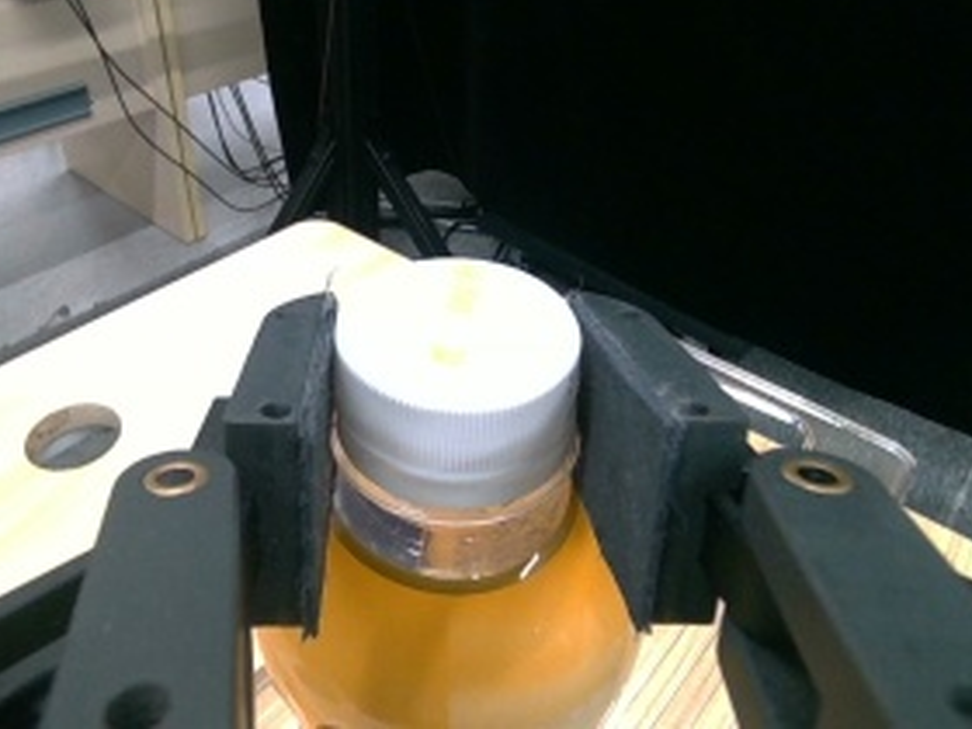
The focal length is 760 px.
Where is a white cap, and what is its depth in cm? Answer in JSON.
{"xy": [453, 331], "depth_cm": 9.3}
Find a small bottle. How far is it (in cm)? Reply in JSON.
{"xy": [473, 623], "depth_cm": 8.9}
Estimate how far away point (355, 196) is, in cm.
148.1
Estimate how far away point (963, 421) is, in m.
1.038
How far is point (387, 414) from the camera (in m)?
0.084
